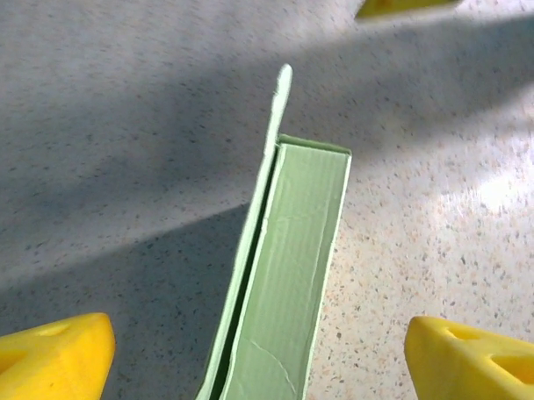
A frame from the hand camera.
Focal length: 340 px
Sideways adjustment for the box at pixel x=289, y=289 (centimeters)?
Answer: right 1.5
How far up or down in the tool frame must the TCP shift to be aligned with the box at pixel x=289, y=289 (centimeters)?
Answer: down 3.6
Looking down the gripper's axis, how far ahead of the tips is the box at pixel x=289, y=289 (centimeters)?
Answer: 6.2
